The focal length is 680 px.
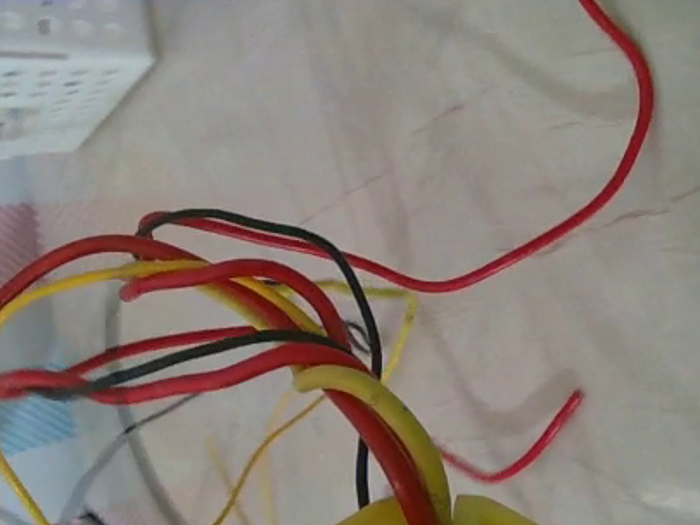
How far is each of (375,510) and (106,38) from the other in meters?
0.347

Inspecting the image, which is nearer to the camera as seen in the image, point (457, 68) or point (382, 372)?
point (457, 68)

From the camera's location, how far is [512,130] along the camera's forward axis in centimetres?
18.6

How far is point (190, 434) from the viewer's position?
1.426 feet

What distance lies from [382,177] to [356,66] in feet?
0.132

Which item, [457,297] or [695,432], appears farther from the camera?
[457,297]

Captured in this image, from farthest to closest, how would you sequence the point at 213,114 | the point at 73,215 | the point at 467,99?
the point at 73,215
the point at 213,114
the point at 467,99

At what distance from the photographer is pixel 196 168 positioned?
0.370 m

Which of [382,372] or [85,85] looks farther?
[85,85]

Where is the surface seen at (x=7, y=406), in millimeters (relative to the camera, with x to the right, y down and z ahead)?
(-360, 153, 752)

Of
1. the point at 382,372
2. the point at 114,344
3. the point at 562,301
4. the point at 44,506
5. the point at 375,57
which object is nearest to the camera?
the point at 562,301

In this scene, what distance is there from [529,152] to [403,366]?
95 millimetres

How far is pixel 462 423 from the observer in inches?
8.63

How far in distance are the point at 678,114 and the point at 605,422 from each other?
0.080m

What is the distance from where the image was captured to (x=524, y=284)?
0.189 m

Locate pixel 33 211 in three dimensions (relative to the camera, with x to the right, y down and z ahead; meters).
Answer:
(-0.342, -0.055, 0.779)

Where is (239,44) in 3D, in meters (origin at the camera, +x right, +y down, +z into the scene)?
(-0.048, -0.097, 0.310)

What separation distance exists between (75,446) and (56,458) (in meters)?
0.022

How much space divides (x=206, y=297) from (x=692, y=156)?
28.7cm

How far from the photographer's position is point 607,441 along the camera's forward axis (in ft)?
0.563

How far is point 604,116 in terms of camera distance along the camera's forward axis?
161 millimetres

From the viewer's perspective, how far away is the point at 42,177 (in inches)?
26.37

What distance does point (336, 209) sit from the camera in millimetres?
264
